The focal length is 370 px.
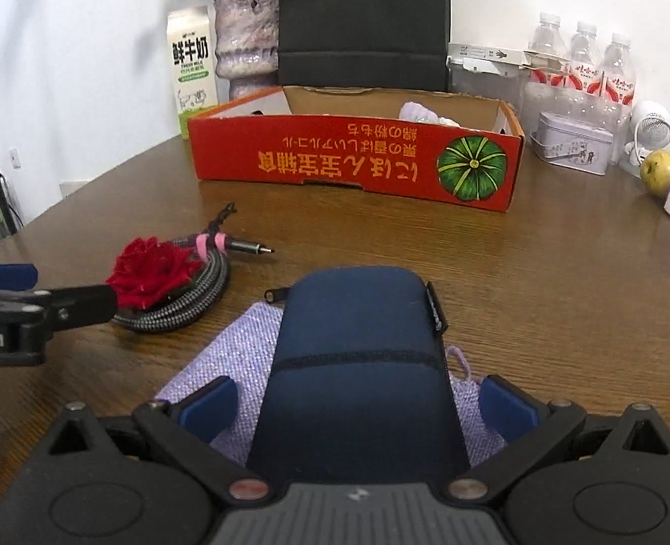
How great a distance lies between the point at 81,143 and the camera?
34.90 inches

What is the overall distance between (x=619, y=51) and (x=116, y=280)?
0.683 m

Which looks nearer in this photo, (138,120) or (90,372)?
(90,372)

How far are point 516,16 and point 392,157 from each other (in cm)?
41.0

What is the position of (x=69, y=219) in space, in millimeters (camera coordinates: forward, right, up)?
(347, -307, 64)

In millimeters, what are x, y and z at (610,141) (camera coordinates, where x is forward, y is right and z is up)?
(382, 368, 186)

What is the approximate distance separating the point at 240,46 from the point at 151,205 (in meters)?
0.320

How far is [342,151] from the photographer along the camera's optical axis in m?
0.316

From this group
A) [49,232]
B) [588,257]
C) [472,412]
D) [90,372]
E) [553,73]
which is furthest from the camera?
[553,73]

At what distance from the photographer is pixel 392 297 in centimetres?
15.6

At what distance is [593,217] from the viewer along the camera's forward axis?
11.77 inches

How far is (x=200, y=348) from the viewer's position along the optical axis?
0.601 feet

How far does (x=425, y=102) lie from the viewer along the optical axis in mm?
463

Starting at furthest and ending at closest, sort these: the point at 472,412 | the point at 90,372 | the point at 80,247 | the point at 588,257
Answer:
the point at 80,247 > the point at 588,257 > the point at 90,372 > the point at 472,412

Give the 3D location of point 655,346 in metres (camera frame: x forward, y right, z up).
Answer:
(0.161, 0.193, -0.042)

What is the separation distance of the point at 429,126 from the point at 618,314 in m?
0.199

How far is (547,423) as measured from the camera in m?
0.071

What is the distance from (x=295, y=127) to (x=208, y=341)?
0.211 metres

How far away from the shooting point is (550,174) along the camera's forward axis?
39.1cm

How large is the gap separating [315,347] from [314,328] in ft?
0.036

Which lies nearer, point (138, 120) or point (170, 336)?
point (170, 336)

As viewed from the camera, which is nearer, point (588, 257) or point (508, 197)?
point (588, 257)

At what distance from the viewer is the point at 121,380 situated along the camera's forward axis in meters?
0.165
